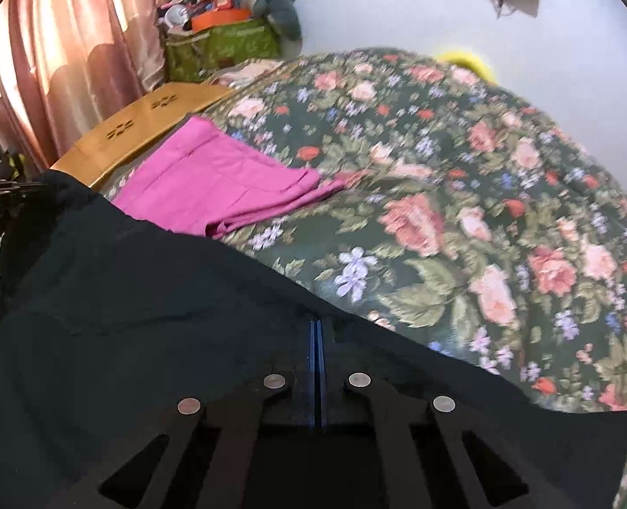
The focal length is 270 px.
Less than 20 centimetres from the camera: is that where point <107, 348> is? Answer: yes
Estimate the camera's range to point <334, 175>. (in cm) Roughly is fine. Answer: 30 centimetres
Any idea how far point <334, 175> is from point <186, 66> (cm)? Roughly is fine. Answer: 143 centimetres
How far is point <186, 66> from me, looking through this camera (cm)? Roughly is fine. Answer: 109 centimetres
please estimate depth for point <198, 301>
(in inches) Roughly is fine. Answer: 5 inches
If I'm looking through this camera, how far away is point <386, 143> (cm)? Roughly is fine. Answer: 33 centimetres
